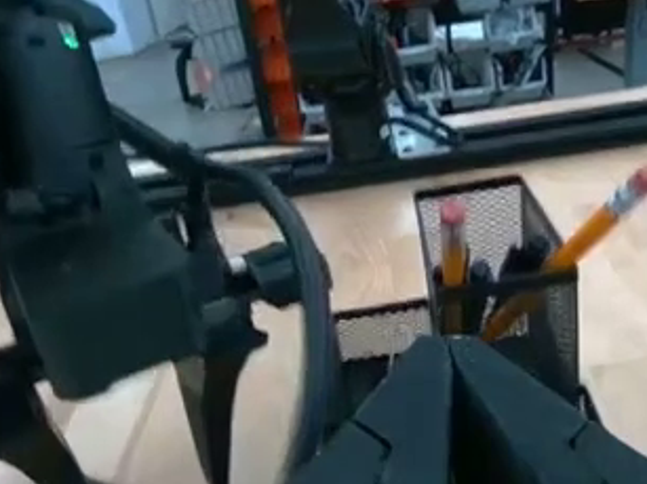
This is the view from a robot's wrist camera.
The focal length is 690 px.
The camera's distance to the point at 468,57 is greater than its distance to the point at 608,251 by 163 cm.
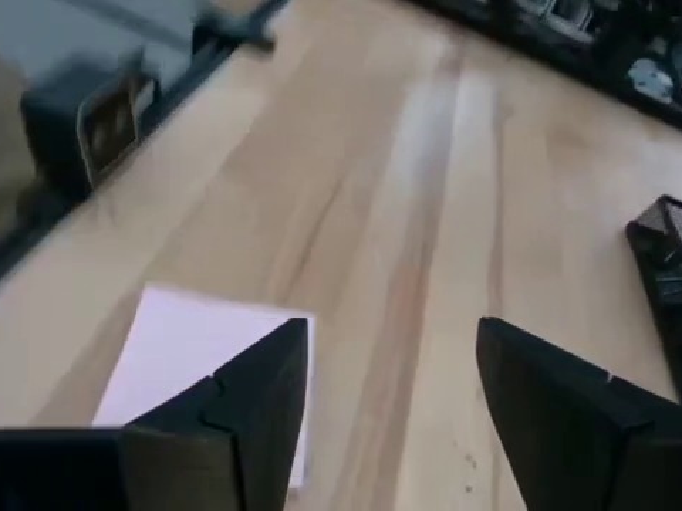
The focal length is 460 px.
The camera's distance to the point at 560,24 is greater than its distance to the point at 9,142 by 31 cm.
